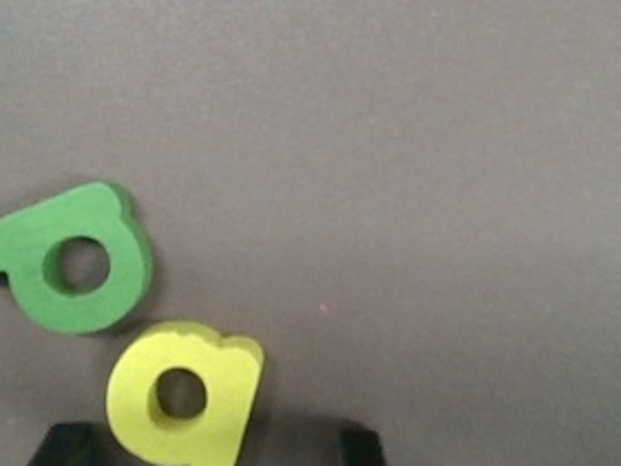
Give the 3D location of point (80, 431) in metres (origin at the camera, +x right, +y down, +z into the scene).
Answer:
(-0.042, 0.036, 0.156)

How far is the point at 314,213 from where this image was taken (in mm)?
154

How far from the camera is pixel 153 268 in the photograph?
0.508 ft

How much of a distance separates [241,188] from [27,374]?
5.3 centimetres

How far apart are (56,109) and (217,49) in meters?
0.031

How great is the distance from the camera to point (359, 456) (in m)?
0.147

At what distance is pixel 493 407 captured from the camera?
0.160m

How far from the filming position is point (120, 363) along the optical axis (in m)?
0.152

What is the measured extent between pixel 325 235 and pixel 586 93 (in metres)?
0.052

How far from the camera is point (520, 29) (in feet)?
0.491

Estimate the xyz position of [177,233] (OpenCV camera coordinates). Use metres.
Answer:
(-0.024, 0.000, 0.154)

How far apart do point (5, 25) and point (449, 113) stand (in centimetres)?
8.1

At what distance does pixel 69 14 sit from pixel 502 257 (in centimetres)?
8.9

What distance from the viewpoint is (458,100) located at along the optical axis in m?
0.151

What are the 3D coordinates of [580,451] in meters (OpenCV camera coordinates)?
(0.049, 0.039, 0.161)

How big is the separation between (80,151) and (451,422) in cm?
8.3

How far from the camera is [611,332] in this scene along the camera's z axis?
0.518ft

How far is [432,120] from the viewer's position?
15.2 centimetres
